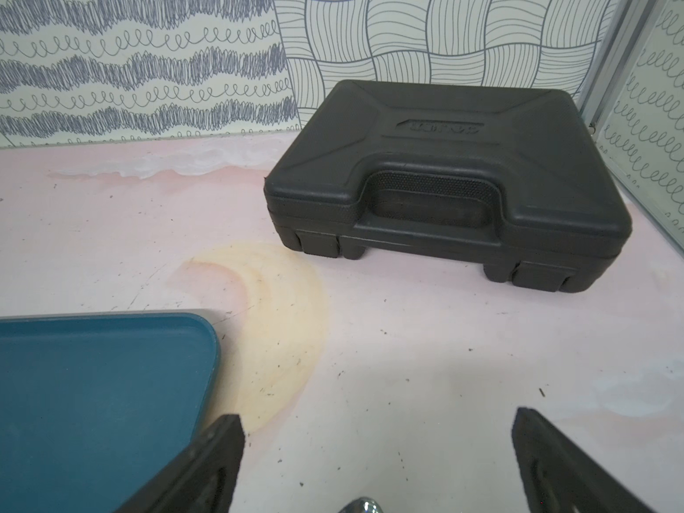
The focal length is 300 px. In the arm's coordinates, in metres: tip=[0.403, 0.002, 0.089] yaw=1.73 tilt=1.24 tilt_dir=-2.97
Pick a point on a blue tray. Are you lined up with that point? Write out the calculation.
Blue tray: at (83, 394)
Spot straight below the gripper: (380, 479)
Gap right in the image ≈ -0.178 m
Gap up in the image ≈ 0.039 m
Image right, in the arm's axes = (cos(yaw), sin(yaw)) = (cos(1.73), sin(1.73)) = (-0.159, 0.987)
Image up, in the arm's axes = (-sin(yaw), cos(yaw)) = (-0.987, -0.159)
Move = gap right · image right + gap up · image up = -0.178 · (-0.159, 0.987) + 0.039 · (-0.987, -0.159) = (-0.010, -0.182) m
New position = tip + move = (0.403, 0.002) + (-0.010, -0.182) = (0.393, -0.180) m
Length of the move = √((-0.010)² + (-0.182)²) = 0.182 m
Lined up (within 0.02 m)? 0.182 ≥ 0.02, so no
